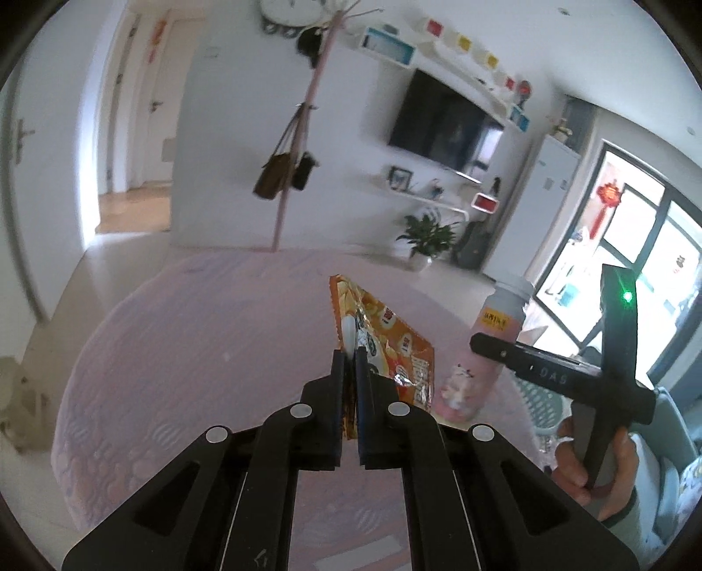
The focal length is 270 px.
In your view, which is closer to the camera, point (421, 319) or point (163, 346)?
point (163, 346)

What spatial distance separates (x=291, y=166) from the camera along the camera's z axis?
129.2 cm

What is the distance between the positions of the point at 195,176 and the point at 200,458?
1714 millimetres

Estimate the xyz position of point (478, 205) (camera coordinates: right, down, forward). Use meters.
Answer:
(1.144, -0.768, 2.160)

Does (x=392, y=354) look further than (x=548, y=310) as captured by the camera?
No

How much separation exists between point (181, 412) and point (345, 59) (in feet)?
5.863

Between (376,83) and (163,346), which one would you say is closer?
(163,346)

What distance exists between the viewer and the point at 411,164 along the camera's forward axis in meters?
1.818

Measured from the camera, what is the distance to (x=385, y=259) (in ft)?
7.246

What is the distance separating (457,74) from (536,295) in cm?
263.2

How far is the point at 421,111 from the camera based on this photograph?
1.515m

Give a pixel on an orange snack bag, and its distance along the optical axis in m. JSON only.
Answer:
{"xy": [385, 347], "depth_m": 0.150}

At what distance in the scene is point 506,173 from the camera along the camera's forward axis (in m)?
2.211

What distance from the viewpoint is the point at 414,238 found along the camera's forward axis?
2.063m

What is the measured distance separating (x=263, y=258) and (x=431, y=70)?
1.892 m

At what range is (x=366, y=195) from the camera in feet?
6.105

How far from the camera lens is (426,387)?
0.148 metres

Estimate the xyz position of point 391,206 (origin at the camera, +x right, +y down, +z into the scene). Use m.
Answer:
(0.310, -0.648, 2.004)
